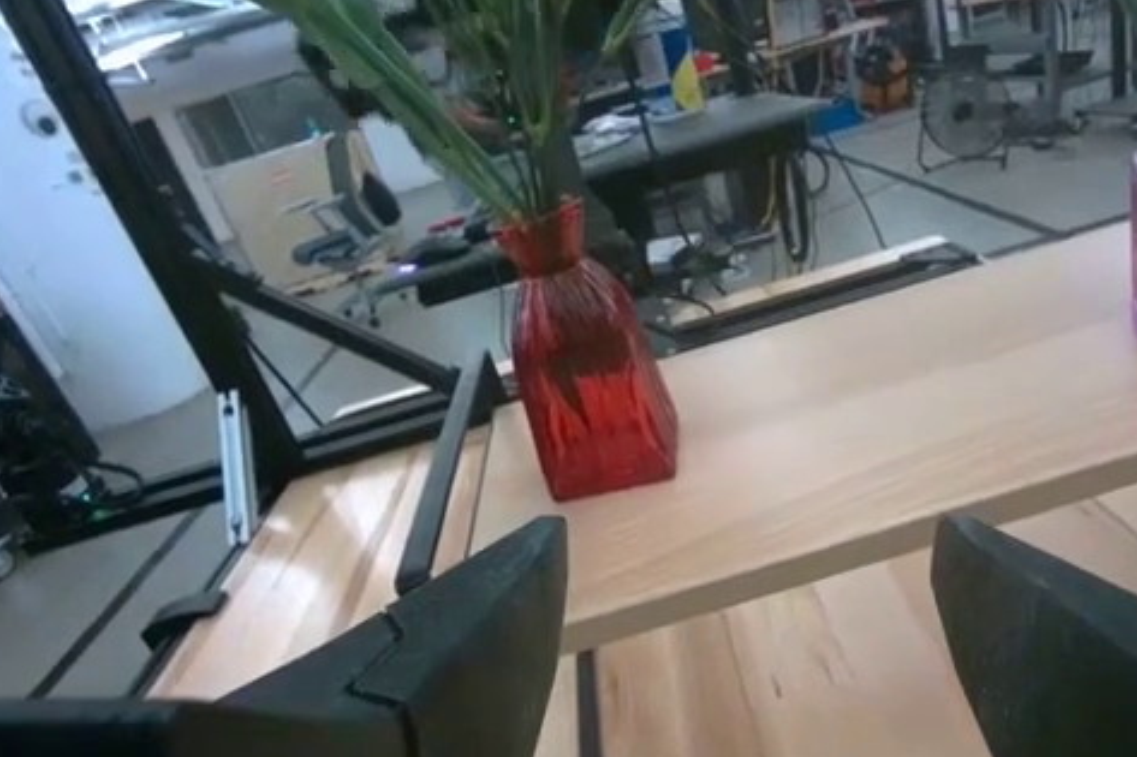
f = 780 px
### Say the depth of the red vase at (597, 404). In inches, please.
Approx. 11.8 in.

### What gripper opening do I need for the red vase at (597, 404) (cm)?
Approx. 5.0 cm.

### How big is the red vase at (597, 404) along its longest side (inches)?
Approx. 4.2 in.

